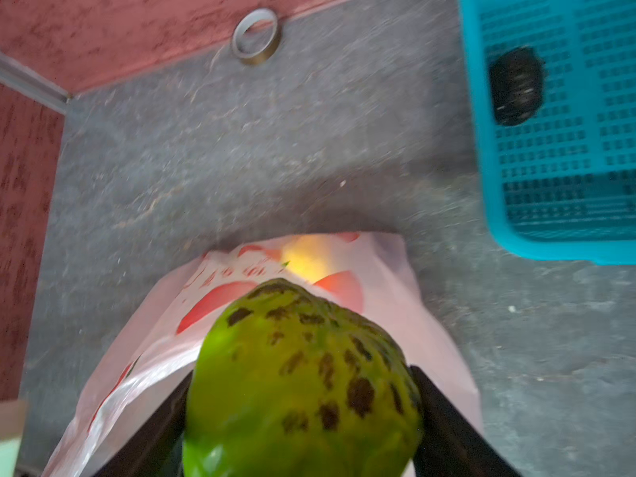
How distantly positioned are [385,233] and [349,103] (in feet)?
0.637

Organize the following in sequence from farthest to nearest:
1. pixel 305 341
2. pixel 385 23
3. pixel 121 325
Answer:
1. pixel 121 325
2. pixel 385 23
3. pixel 305 341

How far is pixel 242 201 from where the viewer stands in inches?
16.34

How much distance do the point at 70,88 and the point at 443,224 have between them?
34.03 inches

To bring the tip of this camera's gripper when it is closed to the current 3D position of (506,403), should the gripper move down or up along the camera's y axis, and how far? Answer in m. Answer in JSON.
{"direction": "down", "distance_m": 0.109}

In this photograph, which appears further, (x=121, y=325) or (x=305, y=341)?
(x=121, y=325)

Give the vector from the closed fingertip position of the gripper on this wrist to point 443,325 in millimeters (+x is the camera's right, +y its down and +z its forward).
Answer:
(148, 44, 220)

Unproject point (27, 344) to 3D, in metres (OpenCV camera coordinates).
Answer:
(-0.589, 0.201, 0.506)

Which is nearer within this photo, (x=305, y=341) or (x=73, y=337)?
(x=305, y=341)

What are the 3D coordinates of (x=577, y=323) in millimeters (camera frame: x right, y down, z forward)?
(255, 78, 285)

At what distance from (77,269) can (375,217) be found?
573 millimetres

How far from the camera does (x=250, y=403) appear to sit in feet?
0.210

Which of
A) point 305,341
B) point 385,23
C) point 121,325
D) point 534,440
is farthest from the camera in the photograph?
point 121,325

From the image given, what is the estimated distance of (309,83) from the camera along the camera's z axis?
16.27 inches

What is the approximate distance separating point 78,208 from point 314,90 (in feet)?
1.742

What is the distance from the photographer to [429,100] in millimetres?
357

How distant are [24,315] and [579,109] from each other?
39.88 inches

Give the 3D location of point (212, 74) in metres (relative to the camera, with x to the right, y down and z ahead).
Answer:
(-0.195, -0.282, 0.473)

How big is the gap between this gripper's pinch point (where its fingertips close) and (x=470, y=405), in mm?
273

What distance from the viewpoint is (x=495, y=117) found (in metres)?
0.294

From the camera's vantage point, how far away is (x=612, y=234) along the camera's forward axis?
0.267 metres

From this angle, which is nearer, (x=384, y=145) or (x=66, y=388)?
(x=384, y=145)

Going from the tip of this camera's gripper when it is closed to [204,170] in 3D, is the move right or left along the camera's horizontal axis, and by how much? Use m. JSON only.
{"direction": "left", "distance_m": 0.189}

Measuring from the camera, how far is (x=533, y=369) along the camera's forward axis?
28.9cm

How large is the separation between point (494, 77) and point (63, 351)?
30.59 inches

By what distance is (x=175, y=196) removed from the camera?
17.94 inches

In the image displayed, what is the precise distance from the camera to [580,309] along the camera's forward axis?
0.940 feet
